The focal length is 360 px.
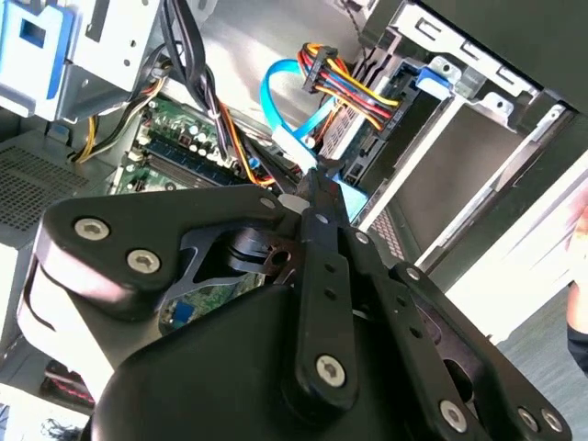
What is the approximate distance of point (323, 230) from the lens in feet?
0.388

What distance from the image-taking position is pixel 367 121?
0.211 m

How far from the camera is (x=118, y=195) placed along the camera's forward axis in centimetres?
8.5

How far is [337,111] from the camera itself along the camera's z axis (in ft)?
0.897

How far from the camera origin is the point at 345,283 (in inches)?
3.54

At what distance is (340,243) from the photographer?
12.1cm

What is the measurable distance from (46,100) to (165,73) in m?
0.127

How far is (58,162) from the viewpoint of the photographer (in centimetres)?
34.2

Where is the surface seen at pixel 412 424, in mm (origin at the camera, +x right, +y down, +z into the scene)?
(22, 38, 67)

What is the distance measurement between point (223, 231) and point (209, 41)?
0.927 ft

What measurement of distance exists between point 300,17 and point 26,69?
0.218m

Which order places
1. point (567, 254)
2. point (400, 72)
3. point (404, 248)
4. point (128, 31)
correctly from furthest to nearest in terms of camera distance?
point (567, 254)
point (404, 248)
point (400, 72)
point (128, 31)

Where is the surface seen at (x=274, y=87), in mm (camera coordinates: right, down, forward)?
(-18, -123, 341)

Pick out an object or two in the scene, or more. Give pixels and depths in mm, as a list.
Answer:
- blue clip (432, 79): 180 mm

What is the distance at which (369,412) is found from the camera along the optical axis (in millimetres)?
69

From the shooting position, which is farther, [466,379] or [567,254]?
[567,254]

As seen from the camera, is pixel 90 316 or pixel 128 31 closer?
pixel 90 316

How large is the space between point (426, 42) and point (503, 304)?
0.406 metres
